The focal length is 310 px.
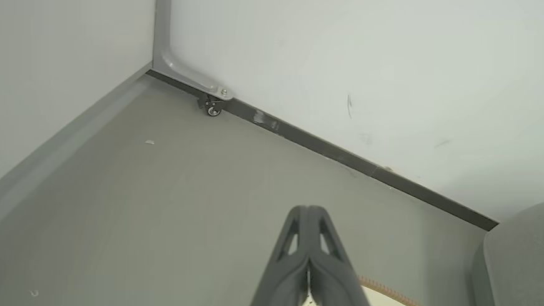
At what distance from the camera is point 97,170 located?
26.04 inches

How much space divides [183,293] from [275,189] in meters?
0.33

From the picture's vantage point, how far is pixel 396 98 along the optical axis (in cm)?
76.0

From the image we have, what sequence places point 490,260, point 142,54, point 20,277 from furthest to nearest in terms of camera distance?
point 142,54, point 490,260, point 20,277

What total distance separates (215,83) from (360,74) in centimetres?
38.8

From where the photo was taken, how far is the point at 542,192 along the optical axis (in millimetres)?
756

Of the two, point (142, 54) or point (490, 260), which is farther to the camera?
point (142, 54)

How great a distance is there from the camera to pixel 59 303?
47.1cm

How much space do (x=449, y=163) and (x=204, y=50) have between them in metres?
0.74

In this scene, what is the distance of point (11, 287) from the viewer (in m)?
0.47

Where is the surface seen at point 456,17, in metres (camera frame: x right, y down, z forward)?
(0.385, -0.287, 0.621)

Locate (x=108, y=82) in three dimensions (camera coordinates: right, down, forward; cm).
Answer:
(-34.4, -14.8, 71.3)

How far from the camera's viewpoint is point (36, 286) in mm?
477

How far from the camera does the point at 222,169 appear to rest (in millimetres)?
763

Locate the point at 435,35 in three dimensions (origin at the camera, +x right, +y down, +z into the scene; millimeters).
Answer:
(356, -259, 654)

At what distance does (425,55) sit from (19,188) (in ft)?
2.79

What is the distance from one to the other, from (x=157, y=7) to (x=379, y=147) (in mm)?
656

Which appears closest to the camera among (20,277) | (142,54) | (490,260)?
(20,277)

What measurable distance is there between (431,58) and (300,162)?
1.358 ft

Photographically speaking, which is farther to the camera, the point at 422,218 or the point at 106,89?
the point at 422,218

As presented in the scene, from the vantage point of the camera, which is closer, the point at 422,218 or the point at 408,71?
the point at 408,71

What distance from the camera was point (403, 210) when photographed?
2.777 ft

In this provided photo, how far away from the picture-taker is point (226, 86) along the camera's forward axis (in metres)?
0.90
